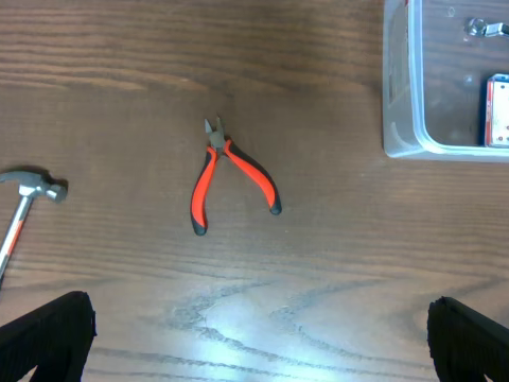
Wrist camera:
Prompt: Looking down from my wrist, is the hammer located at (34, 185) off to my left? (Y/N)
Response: Y

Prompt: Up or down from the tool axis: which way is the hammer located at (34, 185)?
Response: down

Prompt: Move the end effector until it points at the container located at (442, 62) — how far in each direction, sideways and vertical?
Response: 17.9 cm right / 3.8 cm up

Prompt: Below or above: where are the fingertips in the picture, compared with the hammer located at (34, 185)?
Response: below

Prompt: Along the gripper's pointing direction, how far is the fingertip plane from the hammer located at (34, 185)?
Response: approximately 21.0 cm

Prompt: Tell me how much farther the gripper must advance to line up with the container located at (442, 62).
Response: approximately 28.9 cm

